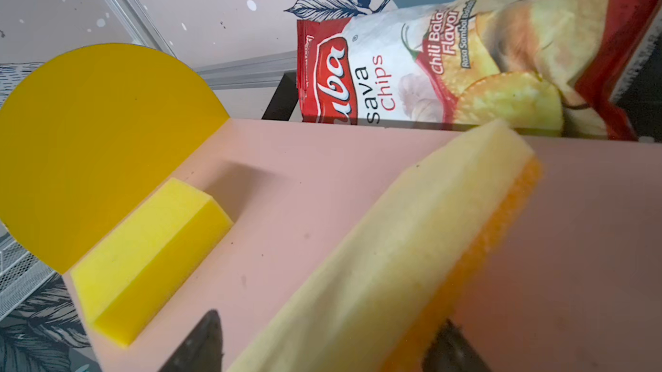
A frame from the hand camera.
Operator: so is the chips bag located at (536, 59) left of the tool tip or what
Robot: No.
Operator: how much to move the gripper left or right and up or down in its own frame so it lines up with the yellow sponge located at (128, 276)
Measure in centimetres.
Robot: left by 10.8 and down by 5.9
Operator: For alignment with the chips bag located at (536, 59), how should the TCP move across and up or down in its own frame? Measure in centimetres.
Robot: right by 11.0 and up by 4.8
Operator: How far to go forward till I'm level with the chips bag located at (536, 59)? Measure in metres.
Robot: 0.100
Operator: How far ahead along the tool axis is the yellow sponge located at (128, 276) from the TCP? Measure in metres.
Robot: 0.069
